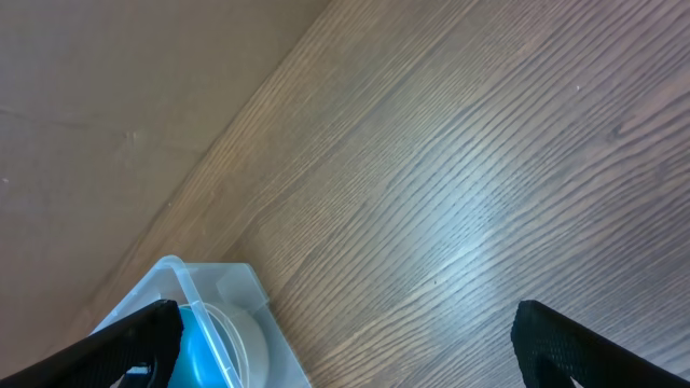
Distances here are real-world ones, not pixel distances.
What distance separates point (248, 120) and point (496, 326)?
0.441m

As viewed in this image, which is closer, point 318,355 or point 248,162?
point 318,355

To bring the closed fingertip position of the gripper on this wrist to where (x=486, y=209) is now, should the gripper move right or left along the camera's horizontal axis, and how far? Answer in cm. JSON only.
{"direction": "right", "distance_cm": 15.9}

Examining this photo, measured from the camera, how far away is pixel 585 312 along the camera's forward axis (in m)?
0.334

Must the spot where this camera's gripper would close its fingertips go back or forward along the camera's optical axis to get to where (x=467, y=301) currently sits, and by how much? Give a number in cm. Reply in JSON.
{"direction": "forward", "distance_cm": 29.0}

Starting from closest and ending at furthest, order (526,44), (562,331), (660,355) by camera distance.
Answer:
(562,331), (660,355), (526,44)

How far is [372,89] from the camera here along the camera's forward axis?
0.455 metres

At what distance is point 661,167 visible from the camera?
316mm

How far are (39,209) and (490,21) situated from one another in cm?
63.0

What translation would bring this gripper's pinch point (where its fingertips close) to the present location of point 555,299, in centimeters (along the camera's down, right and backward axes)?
(7.2, 21.4, -25.2)

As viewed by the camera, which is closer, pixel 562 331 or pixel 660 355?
pixel 562 331

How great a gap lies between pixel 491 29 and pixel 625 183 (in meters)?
0.212

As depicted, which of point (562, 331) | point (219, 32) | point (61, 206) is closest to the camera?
point (562, 331)

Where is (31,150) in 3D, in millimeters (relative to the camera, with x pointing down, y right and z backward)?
(-50, -366, -409)

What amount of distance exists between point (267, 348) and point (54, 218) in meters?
0.364

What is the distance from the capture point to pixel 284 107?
1.705ft

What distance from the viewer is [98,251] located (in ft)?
2.029

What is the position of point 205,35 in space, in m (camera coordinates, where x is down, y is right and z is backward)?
(-0.195, -0.169, -0.430)

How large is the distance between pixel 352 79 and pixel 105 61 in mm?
289

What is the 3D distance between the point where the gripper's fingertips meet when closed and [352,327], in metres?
0.376

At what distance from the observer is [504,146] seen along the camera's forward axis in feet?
1.241

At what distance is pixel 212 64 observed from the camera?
1.530 feet

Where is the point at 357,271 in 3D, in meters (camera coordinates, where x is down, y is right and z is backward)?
(0.100, 0.020, -0.447)

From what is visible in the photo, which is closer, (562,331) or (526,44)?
(562,331)

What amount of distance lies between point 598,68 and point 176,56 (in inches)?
18.44

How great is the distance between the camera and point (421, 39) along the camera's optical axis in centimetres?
43.0

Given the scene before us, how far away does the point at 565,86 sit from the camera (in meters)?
0.355
